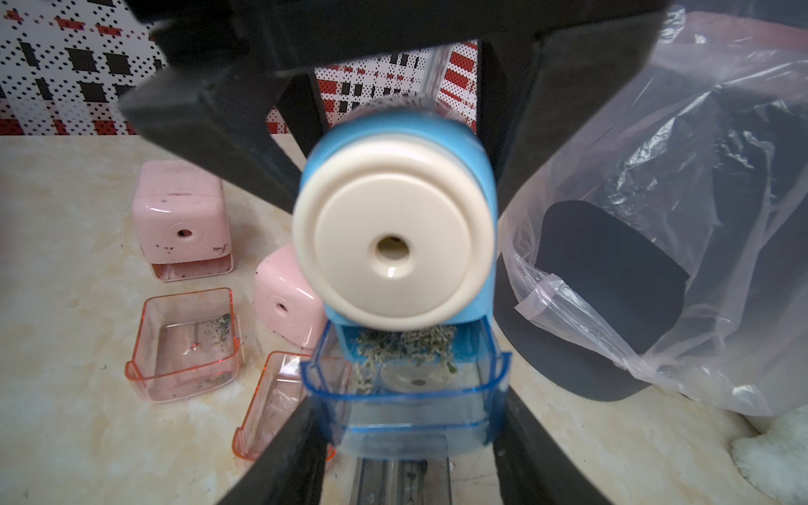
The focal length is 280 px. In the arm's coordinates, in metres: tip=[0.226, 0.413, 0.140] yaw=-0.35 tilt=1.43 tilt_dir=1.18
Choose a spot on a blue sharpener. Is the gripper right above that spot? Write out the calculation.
Blue sharpener: at (395, 232)
Where the gripper would land: (408, 409)
Error right in the image ≈ -0.020 m
Error up in the image ≈ 0.005 m
Image right, in the arm's axes = (cos(yaw), sin(yaw)) = (cos(-0.35), sin(-0.35)) = (0.939, -0.343)
Image up, in the arm's axes = (-sin(yaw), cos(yaw)) = (0.343, 0.939)
Move = error right × image right + error up × image up = -0.020 × (0.939, -0.343) + 0.005 × (0.343, 0.939) = (-0.017, 0.012) m
Target = tip + move = (0.226, 0.413) + (-0.017, 0.012) = (0.209, 0.425) m
Distance to move = √((-0.017)² + 0.012²) = 0.021 m
Lined up (within 0.02 m)? 0.021 ≥ 0.02, so no
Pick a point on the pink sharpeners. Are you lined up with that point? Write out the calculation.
Pink sharpeners: at (182, 219)
Where the gripper would land: (408, 409)
Error right in the image ≈ -0.154 m
Error up in the image ≈ 0.125 m
Image right, in the arm's axes = (cos(yaw), sin(yaw)) = (cos(-0.35), sin(-0.35)) = (0.939, -0.343)
Image up, in the arm's axes = (-sin(yaw), cos(yaw)) = (0.343, 0.939)
Move = error right × image right + error up × image up = -0.154 × (0.939, -0.343) + 0.125 × (0.343, 0.939) = (-0.102, 0.170) m
Target = tip + move = (0.226, 0.413) + (-0.102, 0.170) = (0.124, 0.583) m
Distance to move = √((-0.102)² + 0.170²) = 0.198 m
Lined up (within 0.02 m)? 0.198 ≥ 0.02, so no
